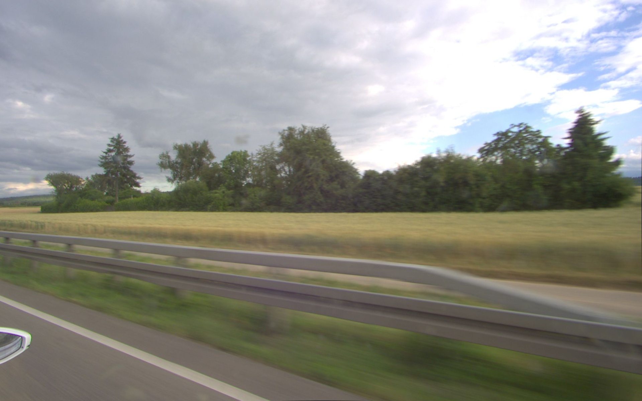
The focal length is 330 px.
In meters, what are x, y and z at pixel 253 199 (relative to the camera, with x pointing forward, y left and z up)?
(46.20, 9.47, 0.95)

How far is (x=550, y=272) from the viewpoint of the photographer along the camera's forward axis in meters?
9.71

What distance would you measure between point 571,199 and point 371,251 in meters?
25.5

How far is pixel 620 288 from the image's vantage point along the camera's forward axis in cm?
860

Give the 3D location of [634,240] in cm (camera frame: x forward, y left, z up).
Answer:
(1093, -1040, -107)

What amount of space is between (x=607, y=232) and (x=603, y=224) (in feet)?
15.3

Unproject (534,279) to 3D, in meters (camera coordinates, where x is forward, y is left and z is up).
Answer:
(9.66, -6.26, -2.07)

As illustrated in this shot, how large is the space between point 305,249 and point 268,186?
3948 cm

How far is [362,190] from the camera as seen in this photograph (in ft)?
125

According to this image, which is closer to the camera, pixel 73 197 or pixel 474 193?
pixel 474 193

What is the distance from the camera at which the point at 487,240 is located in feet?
39.2

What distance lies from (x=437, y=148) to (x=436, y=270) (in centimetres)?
2614

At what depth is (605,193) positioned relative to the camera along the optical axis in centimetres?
2757

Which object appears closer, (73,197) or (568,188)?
(568,188)

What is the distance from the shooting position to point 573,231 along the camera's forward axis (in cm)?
1325

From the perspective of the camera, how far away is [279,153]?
54.3 m

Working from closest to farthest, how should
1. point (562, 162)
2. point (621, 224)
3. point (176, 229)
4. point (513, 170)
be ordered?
point (621, 224)
point (176, 229)
point (562, 162)
point (513, 170)

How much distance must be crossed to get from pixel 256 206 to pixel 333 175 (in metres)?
11.7

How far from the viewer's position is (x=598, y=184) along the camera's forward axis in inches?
1089

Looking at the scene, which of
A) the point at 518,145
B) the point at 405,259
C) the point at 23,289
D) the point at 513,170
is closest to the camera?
the point at 23,289

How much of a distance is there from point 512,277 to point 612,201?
25686 mm

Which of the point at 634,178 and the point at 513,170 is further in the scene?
the point at 513,170

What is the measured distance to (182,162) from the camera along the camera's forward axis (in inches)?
2980
